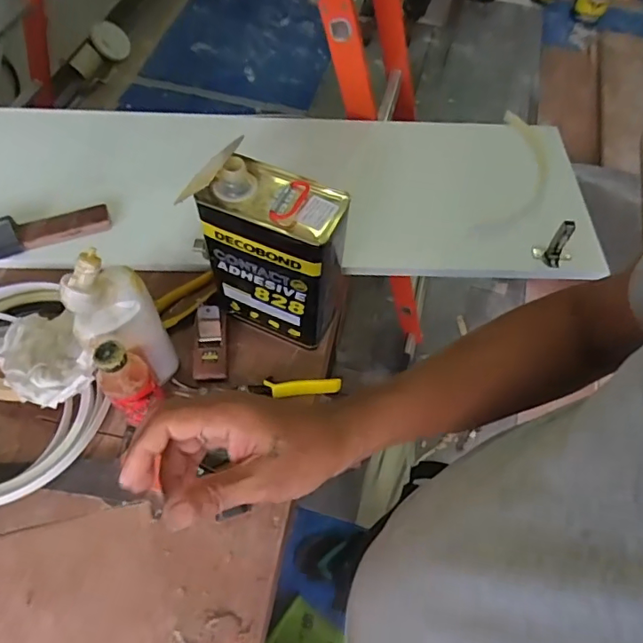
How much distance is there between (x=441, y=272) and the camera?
82.8cm

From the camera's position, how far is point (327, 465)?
33.4cm

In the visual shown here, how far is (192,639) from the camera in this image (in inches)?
22.41

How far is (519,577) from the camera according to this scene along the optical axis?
0.793ft

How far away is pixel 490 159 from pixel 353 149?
25.7cm

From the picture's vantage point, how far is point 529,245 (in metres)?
0.860

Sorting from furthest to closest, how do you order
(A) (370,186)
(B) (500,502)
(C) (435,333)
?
(C) (435,333) > (A) (370,186) > (B) (500,502)

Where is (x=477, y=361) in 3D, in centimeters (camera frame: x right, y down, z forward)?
(11.9, 3.1, 39.1)

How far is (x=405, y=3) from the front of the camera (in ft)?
7.285

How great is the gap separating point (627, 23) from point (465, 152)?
6.542 ft

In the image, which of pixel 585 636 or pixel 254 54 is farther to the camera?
pixel 254 54

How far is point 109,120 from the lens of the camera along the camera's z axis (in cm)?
94.7

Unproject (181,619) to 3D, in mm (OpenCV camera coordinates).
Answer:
(-158, 336, 579)

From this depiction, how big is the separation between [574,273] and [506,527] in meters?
0.661

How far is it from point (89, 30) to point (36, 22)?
3.004 ft

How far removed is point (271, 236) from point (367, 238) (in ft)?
1.456

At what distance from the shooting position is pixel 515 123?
96.3 cm

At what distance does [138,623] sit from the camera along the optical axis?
30.3 centimetres

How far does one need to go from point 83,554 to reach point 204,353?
42.4cm

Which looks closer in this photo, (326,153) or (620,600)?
(620,600)

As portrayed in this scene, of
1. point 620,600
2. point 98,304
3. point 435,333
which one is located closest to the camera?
point 620,600

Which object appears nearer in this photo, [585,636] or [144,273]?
[585,636]

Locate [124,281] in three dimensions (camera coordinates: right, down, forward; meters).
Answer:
(-0.211, -0.043, 0.549)
